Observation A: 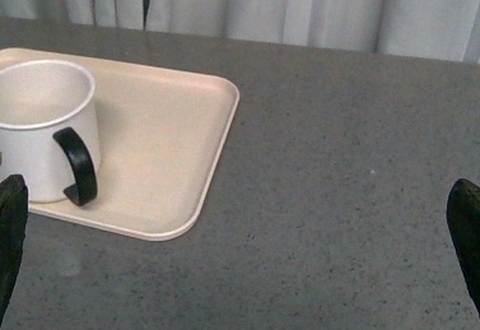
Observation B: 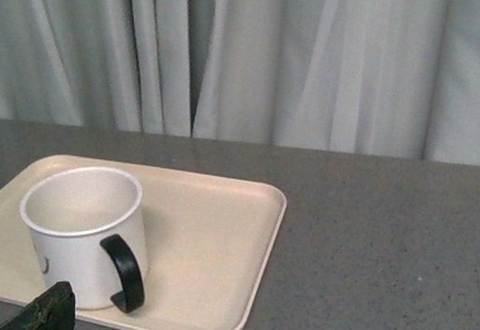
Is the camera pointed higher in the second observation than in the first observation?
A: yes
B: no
A
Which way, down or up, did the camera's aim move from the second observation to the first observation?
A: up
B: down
B
